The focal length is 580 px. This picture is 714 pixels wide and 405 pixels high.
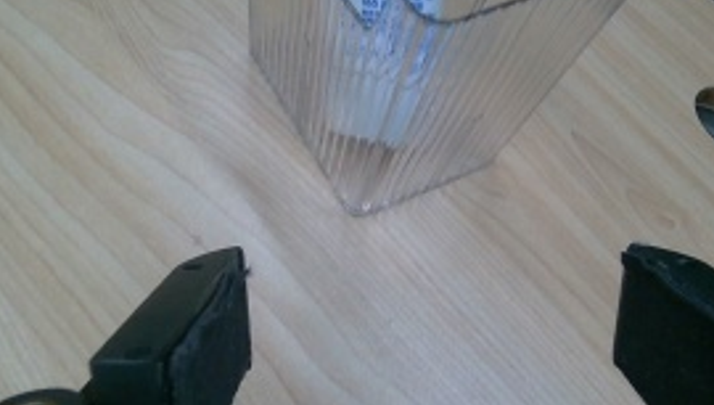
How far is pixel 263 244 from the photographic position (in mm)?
219

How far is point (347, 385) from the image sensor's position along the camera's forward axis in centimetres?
19.8

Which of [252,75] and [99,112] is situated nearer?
[99,112]

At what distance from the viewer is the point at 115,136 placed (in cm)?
23.1

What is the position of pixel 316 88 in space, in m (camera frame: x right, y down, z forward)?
(-0.015, -0.041, 0.215)

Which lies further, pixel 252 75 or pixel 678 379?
pixel 252 75

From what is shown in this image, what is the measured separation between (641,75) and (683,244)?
0.11 meters

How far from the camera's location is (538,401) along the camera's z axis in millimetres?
209

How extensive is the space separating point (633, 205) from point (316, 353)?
0.554 ft

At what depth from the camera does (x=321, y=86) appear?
210 millimetres

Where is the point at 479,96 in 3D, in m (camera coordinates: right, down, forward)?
(0.044, -0.037, 0.204)

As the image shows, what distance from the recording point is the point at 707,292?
0.249 ft

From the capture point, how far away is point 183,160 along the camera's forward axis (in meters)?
0.23

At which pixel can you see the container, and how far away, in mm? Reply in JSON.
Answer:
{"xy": [448, 83], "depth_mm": 187}

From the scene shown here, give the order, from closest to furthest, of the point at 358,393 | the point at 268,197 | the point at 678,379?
1. the point at 678,379
2. the point at 358,393
3. the point at 268,197

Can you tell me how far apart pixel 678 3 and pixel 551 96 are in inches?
5.78

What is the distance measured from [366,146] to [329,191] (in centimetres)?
3.5

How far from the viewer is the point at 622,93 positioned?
0.31 metres
